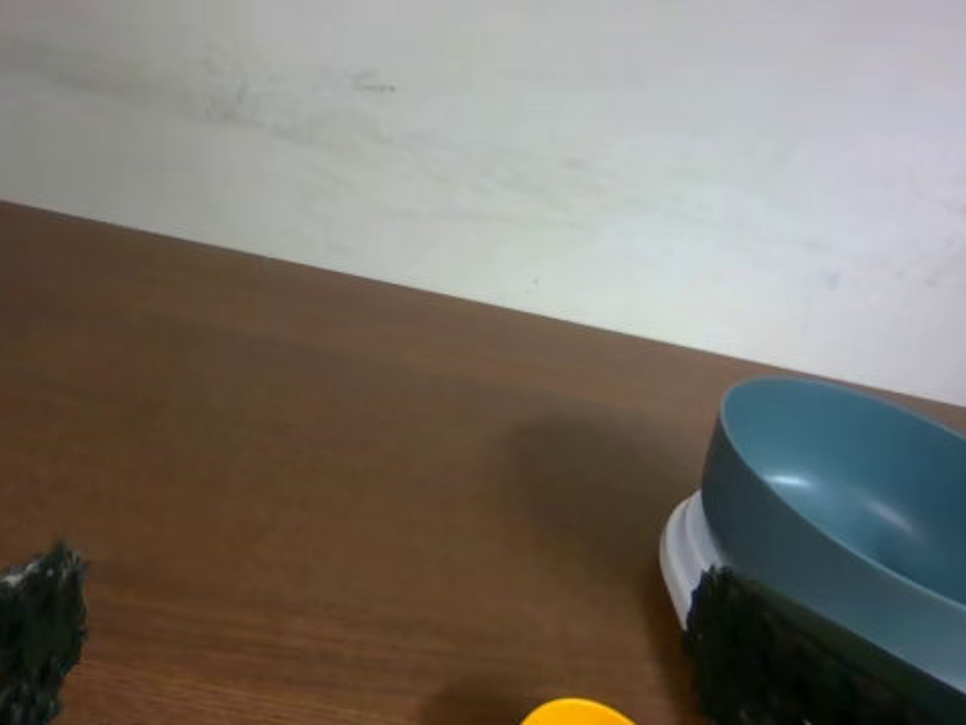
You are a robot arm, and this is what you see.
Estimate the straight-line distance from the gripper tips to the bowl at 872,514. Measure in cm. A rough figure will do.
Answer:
38 cm.
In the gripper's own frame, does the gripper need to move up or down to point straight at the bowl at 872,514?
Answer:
Down.
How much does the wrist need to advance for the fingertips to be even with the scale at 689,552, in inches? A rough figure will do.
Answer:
7 in.
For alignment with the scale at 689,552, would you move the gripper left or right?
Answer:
Right.
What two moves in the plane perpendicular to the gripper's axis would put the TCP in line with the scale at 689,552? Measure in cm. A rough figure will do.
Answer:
Right: 15 cm, down: 16 cm.
